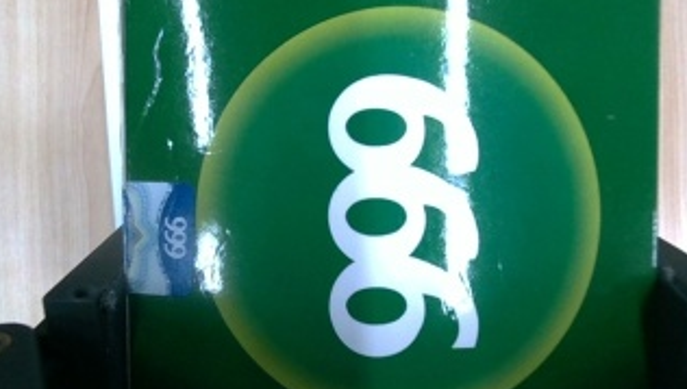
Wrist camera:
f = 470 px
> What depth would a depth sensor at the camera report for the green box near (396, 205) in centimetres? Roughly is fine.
6
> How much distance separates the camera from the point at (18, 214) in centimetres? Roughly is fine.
27
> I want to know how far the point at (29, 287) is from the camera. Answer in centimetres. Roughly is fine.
27
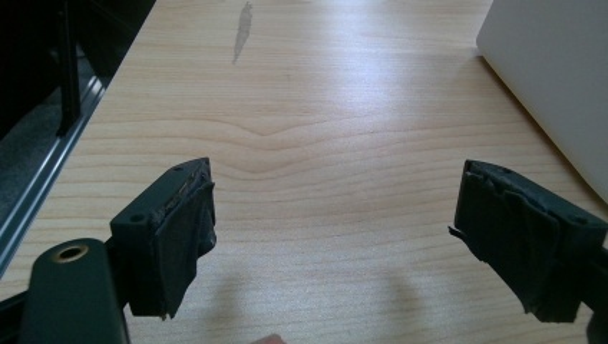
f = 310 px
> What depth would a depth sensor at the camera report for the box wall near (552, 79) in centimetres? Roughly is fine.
17
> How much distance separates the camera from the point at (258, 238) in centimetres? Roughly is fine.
13
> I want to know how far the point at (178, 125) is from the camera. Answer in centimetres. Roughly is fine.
16
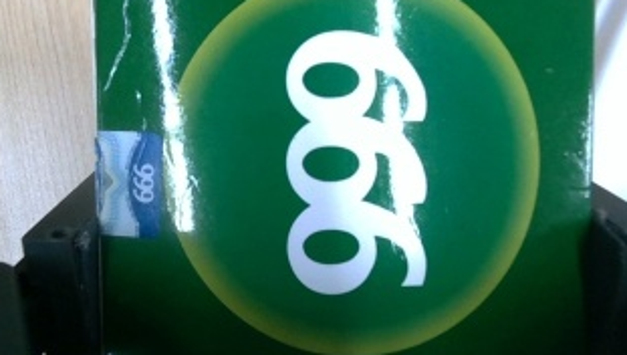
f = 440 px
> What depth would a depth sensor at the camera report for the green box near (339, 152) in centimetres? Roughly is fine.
6
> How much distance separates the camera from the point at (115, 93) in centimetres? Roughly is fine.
5
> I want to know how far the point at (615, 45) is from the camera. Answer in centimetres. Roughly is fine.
16
